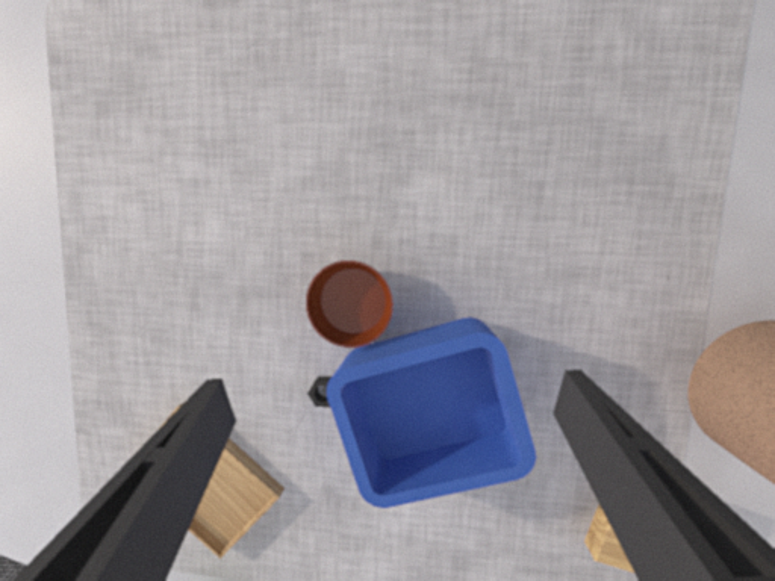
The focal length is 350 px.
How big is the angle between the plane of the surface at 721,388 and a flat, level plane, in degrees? 88°
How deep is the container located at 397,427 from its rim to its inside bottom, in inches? 1.5 inches
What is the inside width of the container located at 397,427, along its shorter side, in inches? 2.9 inches
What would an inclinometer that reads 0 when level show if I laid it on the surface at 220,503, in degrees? 0°
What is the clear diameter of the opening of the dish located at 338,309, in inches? 2.2 inches
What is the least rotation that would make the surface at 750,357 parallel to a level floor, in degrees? 88°
